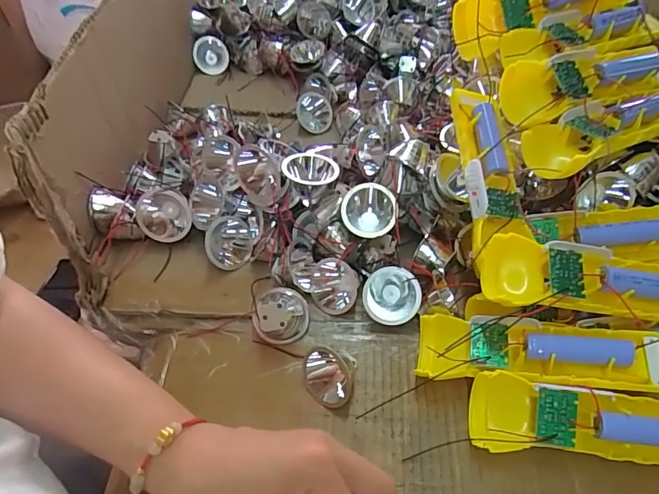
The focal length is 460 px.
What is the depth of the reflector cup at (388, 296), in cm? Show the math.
Endpoints: (392, 265), (392, 327)
Actual size ~ 4.8 cm
Size in the image = 327 - 265 = 62 px
Distance from the camera = focal length * actual size / size in the image = 460 * 4.8 / 62 = 35.6 cm
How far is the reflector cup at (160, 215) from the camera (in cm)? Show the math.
Endpoints: (135, 215), (192, 216)
Actual size ~ 5.0 cm
Size in the image = sqrt((192 - 135)**2 + (216 - 215)**2) = 57 px
Distance from the camera = focal length * actual size / size in the image = 460 * 5.0 / 57 = 40.4 cm
